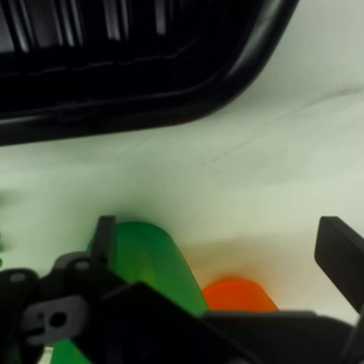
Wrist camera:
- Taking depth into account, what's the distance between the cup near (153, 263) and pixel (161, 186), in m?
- About 0.038 meters
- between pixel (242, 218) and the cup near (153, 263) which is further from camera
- Pixel (242, 218)
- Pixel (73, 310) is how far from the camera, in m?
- About 0.112 meters
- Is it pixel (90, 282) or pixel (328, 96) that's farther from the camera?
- Pixel (328, 96)
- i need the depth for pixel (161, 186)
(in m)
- About 0.180 meters
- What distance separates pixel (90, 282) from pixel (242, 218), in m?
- About 0.115 meters
